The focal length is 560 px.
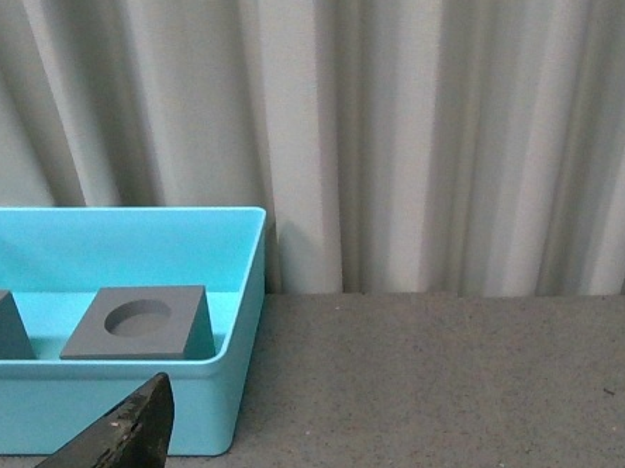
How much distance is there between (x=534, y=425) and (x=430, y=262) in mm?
220

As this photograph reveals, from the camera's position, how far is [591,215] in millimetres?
596

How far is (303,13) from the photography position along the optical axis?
1.598ft

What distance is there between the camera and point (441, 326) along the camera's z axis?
55.5 centimetres

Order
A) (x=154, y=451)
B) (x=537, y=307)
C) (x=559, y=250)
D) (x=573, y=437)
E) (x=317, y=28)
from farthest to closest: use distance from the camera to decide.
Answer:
(x=559, y=250), (x=537, y=307), (x=317, y=28), (x=573, y=437), (x=154, y=451)

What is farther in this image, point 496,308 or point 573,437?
point 496,308

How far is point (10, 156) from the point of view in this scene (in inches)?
22.59

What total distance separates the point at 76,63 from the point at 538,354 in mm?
506

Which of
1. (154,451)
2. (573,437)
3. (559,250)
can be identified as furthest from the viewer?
(559,250)

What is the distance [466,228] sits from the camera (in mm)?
617

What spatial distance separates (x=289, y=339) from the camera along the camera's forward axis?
1.794 feet

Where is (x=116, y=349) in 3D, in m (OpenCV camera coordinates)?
(-0.143, 0.085, 0.413)

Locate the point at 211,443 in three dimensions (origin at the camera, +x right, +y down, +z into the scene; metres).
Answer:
(-0.074, 0.155, 0.411)

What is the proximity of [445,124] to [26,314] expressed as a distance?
1.554ft

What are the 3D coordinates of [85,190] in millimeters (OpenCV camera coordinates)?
(-232, -44, 589)

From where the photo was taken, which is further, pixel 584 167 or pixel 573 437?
pixel 584 167

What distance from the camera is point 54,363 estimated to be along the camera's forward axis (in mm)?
374

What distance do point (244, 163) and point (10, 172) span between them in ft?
0.763

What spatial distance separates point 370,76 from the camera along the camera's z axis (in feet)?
1.797

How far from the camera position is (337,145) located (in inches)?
22.10

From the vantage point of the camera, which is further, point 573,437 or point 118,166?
point 118,166

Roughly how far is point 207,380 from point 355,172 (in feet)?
0.967

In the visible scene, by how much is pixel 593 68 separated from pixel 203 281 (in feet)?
1.489
